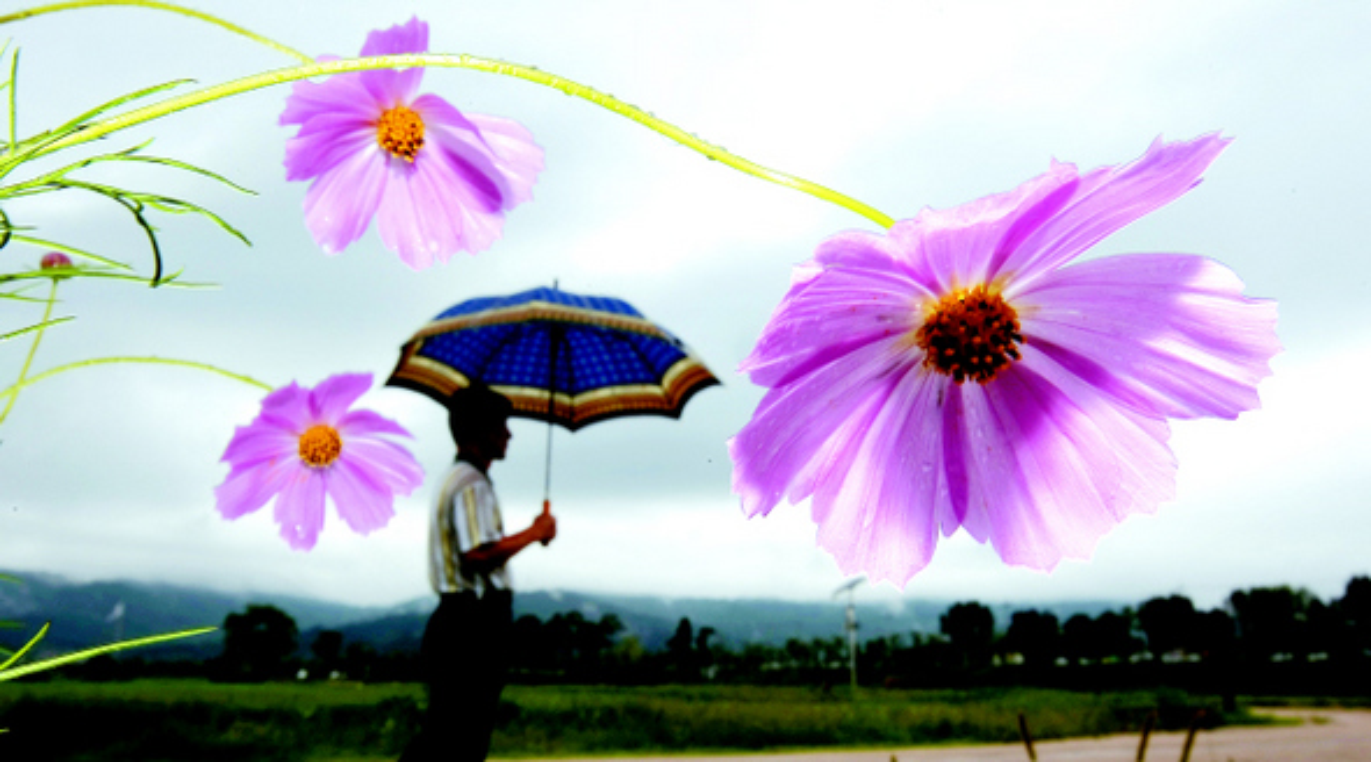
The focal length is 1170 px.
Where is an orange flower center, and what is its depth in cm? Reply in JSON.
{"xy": [970, 335], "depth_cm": 17.8}
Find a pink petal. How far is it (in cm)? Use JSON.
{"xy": [1156, 333], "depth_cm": 16.1}
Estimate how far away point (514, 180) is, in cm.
25.0
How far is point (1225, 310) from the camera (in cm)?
15.8
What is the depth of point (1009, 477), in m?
0.176
